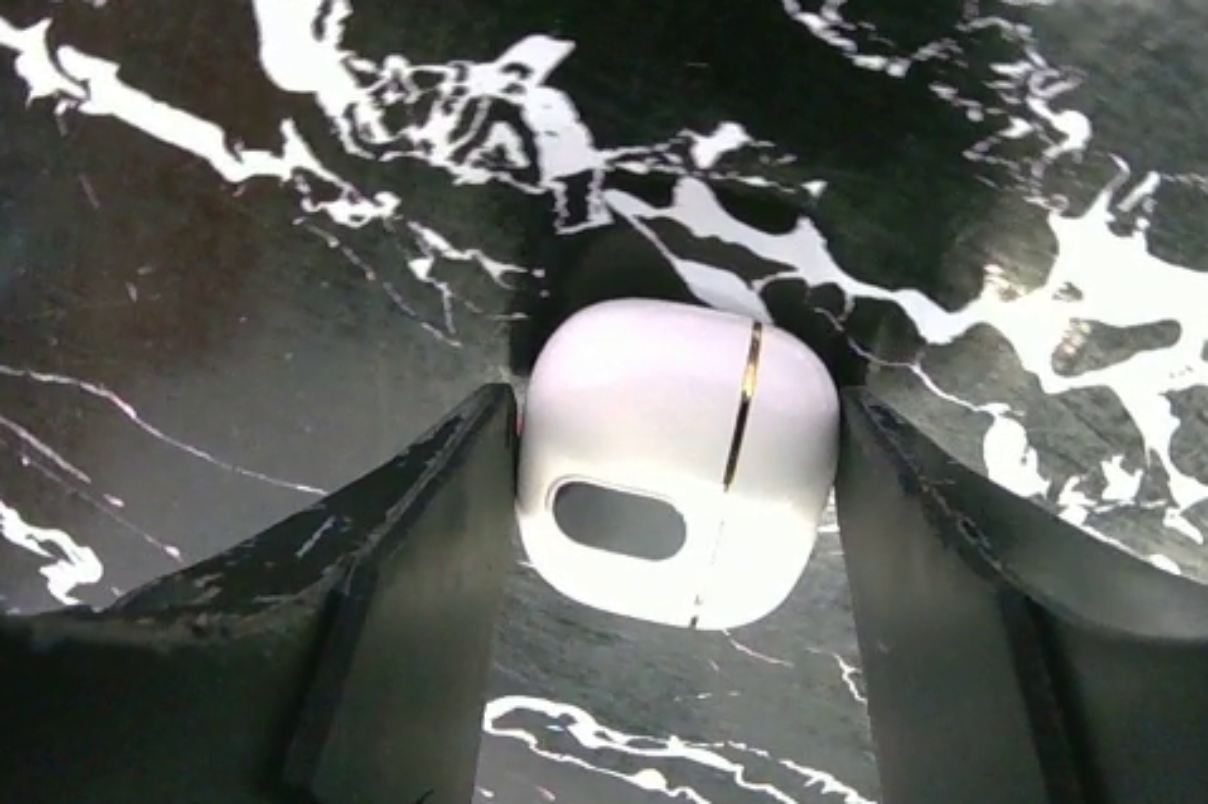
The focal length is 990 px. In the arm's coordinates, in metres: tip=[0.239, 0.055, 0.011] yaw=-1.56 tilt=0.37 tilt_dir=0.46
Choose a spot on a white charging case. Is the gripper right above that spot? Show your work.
White charging case: pixel (679, 422)
Going straight down, the gripper lands at: (674, 411)
Error right in the image ≈ 0.003 m
Error up in the image ≈ 0.010 m
Image right, in the arm's axes = (cos(yaw), sin(yaw)) = (cos(-1.56), sin(-1.56)) = (0.011, -1.000)
Image up, in the arm's axes = (-sin(yaw), cos(yaw)) = (1.000, 0.011)
Move = error right × image right + error up × image up = 0.003 × (0.011, -1.000) + 0.010 × (1.000, 0.011) = (0.010, -0.003) m
Goal = tip + move = (0.239, 0.055) + (0.010, -0.003) = (0.249, 0.052) m
Distance to move = √(0.010² + (-0.003)²) = 0.010 m
Lined up (within 0.02 m)? 0.010 < 0.02, so yes
